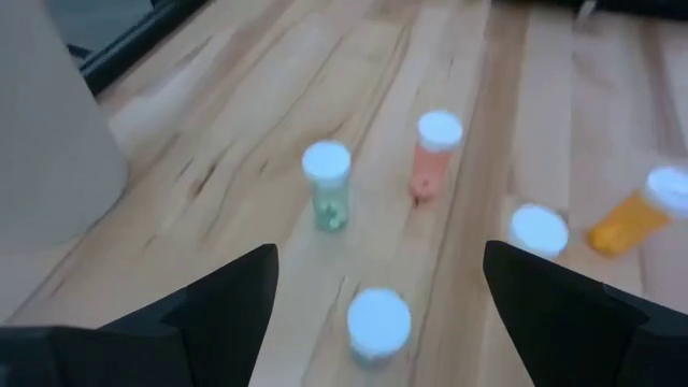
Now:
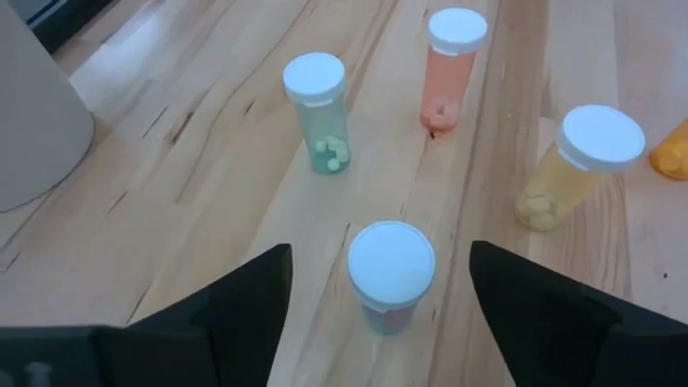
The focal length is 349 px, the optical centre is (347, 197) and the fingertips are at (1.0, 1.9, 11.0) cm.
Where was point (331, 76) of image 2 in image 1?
[339, 165]
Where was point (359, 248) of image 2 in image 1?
[356, 305]
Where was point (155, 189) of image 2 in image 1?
[181, 233]
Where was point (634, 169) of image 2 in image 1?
[575, 244]
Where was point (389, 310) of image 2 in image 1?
[374, 356]
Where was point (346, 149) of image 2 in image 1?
[345, 212]
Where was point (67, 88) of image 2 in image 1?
[108, 136]
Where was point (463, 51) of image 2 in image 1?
[443, 149]
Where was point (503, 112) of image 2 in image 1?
[476, 184]
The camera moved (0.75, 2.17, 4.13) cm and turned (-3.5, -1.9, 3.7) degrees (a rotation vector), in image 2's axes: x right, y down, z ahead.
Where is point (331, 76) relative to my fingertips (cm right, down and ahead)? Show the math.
Match in image 1: (339, 165)
Lens distortion: small
Without the rotation = (339, 165) rotated by (3.5, 1.9, -3.7) degrees = (348, 144)
Parallax in y = 144 - 76 = 68 px
Pixels from centre = 144 - 197 = -53 px
Depth = (focal length * move down - pixels from centre * move ahead) / parallax = (349 * 2.17 - (-53) * 4.13) / 68 = (757.33 - (-218.89)) / 68 = 976.22 / 68 = 14.4 cm
Right of the camera = (x - centre x) * depth / focal length = (331 - 347) * 14.4 / 349 = -0.7 cm
Down from the camera = (y - centre y) * depth / focal length = (76 - 197) * 14.4 / 349 = -5.0 cm
From the fingertips = (right, down, depth) - fingertips = (-0.7, -5.0, 14.4) - (1.0, 1.9, 11.0) = (-1.7, -6.9, 3.4) cm
Would the fingertips close on that exact spot? no
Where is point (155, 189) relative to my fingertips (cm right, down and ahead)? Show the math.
Match in image 1: (181, 233)
Lens distortion: small
Without the rotation = (181, 233) rotated by (3.5, 1.9, -3.7) degrees = (198, 221)
Parallax in x = 198 - 155 = 43 px
Pixels from centre = 198 - 347 = -149 px
Depth = (focal length * move right - pixels from centre * move ahead) / parallax = (349 * 0.75 - (-149) * 4.13) / 43 = (261.75 - (-615.37)) / 43 = 877.12 / 43 = 20.4 cm
Right of the camera = (x - centre x) * depth / focal length = (155 - 347) * 20.4 / 349 = -11.2 cm
Down from the camera = (y - centre y) * depth / focal length = (189 - 197) * 20.4 / 349 = -0.5 cm
From the fingertips = (right, down, depth) - fingertips = (-11.2, -0.5, 20.4) - (1.0, 1.9, 11.0) = (-12.2, -2.4, 9.4) cm
Would the fingertips close on that exact spot? no
